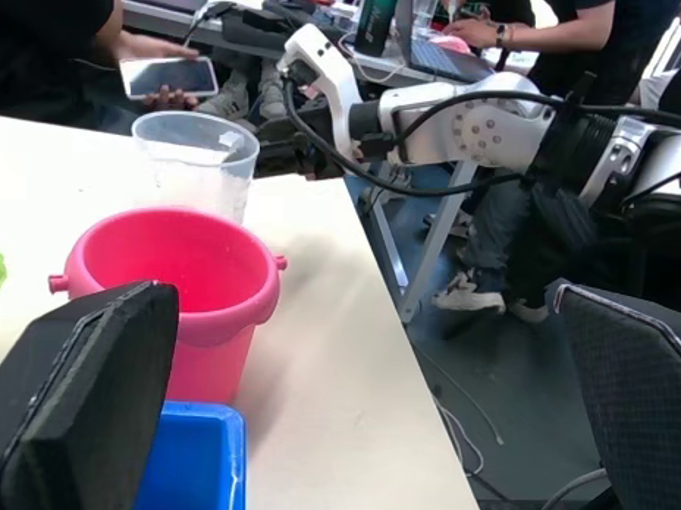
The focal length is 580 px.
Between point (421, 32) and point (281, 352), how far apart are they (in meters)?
1.142

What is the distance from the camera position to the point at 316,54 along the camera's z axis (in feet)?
1.349

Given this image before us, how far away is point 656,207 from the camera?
35.4 cm

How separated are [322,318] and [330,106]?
0.152 metres

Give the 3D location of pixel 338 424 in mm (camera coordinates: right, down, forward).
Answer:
(-1, 100, 336)

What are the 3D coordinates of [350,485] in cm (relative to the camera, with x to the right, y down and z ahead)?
(0.5, 12.3, 30.1)

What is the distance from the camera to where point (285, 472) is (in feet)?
0.985

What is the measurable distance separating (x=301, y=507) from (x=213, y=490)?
65 millimetres

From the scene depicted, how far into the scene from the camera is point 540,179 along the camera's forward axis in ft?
1.269

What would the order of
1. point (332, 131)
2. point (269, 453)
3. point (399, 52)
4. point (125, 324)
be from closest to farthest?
1. point (125, 324)
2. point (269, 453)
3. point (332, 131)
4. point (399, 52)

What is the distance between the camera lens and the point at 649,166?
1.186 ft

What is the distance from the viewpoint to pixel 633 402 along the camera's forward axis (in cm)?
7.3

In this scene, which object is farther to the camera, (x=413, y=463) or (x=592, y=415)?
(x=413, y=463)

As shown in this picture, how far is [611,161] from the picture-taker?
0.360 meters

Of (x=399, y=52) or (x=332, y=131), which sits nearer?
(x=332, y=131)

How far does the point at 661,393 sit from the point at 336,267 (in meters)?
0.377

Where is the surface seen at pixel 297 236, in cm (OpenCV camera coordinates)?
(-3.5, -1.3, 46.9)

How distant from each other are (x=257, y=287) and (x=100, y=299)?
241mm

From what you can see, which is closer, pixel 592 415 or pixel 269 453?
pixel 592 415

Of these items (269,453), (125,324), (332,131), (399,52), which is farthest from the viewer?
(399,52)

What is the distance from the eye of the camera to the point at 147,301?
0.264 feet

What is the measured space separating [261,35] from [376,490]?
0.888m

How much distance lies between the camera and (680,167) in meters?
0.350
